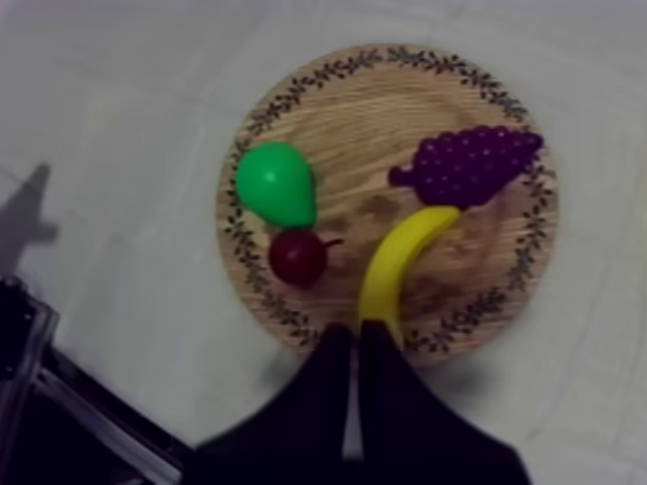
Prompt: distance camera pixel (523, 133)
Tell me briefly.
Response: The distance between the lens and pixel (523, 133) is 38.2 centimetres.

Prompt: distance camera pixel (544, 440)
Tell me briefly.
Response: The distance between the lens and pixel (544, 440) is 36.7 centimetres.

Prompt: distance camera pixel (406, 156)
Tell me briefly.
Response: The distance between the lens and pixel (406, 156) is 44.1 centimetres.

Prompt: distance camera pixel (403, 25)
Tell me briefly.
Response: The distance between the lens and pixel (403, 25) is 47.6 centimetres.

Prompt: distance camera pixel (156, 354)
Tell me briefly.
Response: The distance between the lens and pixel (156, 354) is 45.2 centimetres.

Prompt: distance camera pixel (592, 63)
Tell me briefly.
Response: The distance between the lens and pixel (592, 63) is 42.7 centimetres.

